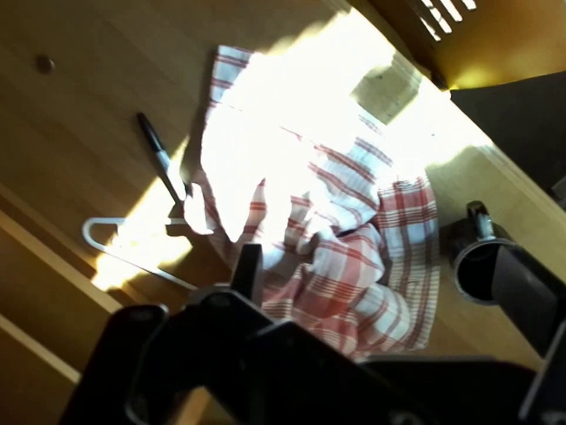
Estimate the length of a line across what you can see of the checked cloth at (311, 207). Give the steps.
Actual size ≈ 32.2 cm
Endpoints: (201, 146), (438, 279)
Apparent size = √((438 - 201)² + (279 - 146)²) = 272 px
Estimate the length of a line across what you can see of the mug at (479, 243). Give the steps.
Actual size ≈ 8.7 cm
Endpoints: (463, 295), (489, 215)
Apparent size = √((489 - 463)² + (295 - 215)²) = 84 px
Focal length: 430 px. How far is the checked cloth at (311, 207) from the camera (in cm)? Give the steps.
Distance = focal length · actual size / apparent size = 430 · 32.2 / 272 = 50.9 cm
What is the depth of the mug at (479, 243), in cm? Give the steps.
Distance = focal length · actual size / apparent size = 430 · 8.7 / 84 = 44.5 cm
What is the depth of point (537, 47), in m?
0.458
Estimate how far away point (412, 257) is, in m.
0.503
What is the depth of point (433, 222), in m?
0.501
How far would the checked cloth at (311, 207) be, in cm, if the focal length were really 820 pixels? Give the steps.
Distance = focal length · actual size / apparent size = 820 · 32.2 / 272 = 97.1 cm
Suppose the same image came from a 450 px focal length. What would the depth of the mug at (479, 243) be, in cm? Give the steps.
Distance = focal length · actual size / apparent size = 450 · 8.7 / 84 = 46.6 cm
